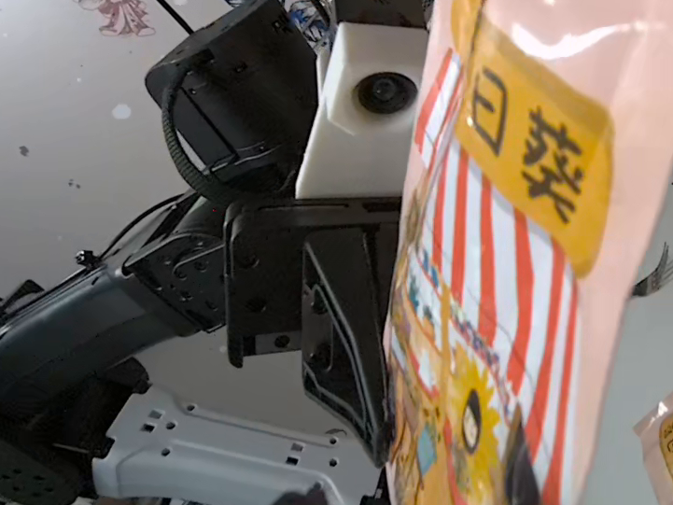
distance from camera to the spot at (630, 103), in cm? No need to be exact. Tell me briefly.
The range from the camera to the spot at (630, 103) is 6 cm.
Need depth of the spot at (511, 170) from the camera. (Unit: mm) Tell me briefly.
In this image, the depth of the spot at (511, 170) is roughly 93 mm.
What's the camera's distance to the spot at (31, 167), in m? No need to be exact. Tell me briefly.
The estimated depth of the spot at (31, 167) from the camera is 0.81 m.
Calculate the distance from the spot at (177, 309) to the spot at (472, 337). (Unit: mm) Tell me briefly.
The Euclidean distance from the spot at (177, 309) to the spot at (472, 337) measures 309 mm.
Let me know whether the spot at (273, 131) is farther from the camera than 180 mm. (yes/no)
Yes.
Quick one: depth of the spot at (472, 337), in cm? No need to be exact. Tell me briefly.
The spot at (472, 337) has a depth from the camera of 11 cm.
